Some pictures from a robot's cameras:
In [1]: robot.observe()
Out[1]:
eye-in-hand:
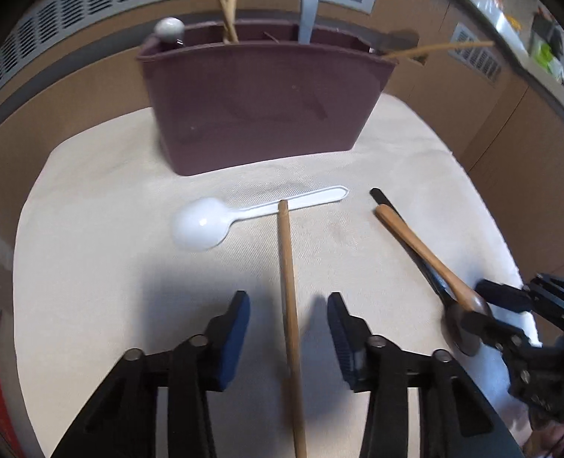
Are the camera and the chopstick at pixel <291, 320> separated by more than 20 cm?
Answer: no
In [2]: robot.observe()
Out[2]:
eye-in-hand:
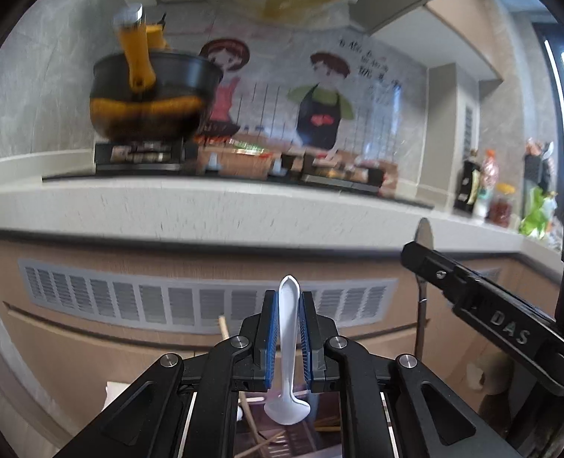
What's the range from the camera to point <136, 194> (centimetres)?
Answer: 17.5 cm
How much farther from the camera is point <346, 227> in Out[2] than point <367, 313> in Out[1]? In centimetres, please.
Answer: 10.1 cm
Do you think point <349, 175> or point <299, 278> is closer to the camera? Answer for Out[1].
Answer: point <299, 278>
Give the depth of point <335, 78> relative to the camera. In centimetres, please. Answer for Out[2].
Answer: 71.9 cm
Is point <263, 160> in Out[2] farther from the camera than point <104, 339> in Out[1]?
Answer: yes
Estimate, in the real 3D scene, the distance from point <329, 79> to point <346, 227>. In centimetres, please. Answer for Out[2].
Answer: 74.9 cm
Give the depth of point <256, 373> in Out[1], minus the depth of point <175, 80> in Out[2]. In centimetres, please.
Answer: -19.9 cm
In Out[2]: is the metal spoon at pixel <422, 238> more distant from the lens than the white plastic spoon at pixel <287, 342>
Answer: yes
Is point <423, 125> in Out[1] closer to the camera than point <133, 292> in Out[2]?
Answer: no
